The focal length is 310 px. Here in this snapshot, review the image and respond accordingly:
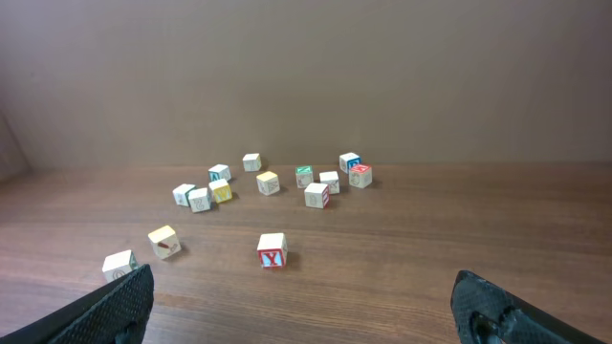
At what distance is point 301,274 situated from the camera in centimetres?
36.9

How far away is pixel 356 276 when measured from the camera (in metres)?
0.35

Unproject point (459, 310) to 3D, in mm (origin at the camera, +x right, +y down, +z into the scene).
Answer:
(46, 41, 91)

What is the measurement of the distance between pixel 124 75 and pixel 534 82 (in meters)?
0.80

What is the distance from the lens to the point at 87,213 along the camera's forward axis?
1.933 feet

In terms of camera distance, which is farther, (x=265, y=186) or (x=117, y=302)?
(x=265, y=186)

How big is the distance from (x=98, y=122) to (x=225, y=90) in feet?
1.22

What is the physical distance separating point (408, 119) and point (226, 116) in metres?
0.37

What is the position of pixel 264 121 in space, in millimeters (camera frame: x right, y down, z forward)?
(-81, -103, 650)

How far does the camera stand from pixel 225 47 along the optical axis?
59.8 cm

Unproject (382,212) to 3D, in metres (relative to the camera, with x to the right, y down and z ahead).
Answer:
(0.120, 0.063, 0.468)

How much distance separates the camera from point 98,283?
15.69 inches

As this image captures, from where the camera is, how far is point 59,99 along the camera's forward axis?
764 millimetres

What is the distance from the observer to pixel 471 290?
0.08 m

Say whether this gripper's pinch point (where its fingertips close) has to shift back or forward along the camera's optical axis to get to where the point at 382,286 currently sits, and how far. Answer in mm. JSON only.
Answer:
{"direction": "forward", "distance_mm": 242}

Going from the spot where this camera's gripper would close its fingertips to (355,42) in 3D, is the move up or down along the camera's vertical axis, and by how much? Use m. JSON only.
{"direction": "up", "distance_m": 0.257}

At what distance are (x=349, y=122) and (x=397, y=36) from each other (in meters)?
0.17

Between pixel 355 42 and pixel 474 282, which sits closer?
pixel 474 282

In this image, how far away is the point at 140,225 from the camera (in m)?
0.52

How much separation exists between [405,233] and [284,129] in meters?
0.34

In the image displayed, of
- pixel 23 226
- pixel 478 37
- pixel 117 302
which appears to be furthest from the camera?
pixel 23 226

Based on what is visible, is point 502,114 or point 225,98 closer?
point 502,114

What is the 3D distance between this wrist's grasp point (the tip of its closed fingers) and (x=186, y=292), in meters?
0.32

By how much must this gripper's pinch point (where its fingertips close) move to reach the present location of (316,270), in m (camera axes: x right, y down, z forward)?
(0.016, 0.085, 0.276)

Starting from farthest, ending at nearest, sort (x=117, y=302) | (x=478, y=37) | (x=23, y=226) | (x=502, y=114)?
1. (x=23, y=226)
2. (x=502, y=114)
3. (x=478, y=37)
4. (x=117, y=302)

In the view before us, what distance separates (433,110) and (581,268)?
0.32 meters

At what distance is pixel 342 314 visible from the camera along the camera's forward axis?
12.18 inches
